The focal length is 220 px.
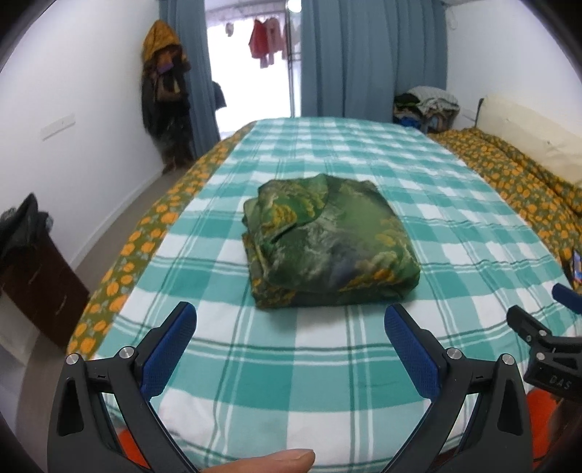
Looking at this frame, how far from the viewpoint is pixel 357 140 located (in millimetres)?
1021

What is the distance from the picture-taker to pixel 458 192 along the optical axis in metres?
0.61

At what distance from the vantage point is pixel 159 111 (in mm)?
1599

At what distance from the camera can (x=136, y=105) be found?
1551mm

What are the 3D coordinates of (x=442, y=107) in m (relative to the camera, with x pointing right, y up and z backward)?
(1.579, 1.387, -1.614)

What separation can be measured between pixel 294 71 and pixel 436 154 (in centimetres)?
186.4

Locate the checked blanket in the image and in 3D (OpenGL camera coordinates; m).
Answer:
(364, 386), at (0.088, -0.172, -0.217)

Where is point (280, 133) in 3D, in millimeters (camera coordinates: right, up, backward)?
(-52, 574, -1102)

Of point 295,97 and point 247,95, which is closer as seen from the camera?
point 295,97

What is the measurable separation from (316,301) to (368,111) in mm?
2262

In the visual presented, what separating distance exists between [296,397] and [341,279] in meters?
0.15

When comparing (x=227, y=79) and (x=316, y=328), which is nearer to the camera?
(x=316, y=328)

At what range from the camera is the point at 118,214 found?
5.335ft

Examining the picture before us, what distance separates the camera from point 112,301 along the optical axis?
312mm

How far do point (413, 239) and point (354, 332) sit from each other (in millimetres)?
253

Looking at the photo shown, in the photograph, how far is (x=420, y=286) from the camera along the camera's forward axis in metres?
0.33

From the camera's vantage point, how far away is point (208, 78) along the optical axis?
1.89 metres

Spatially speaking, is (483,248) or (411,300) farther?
(483,248)
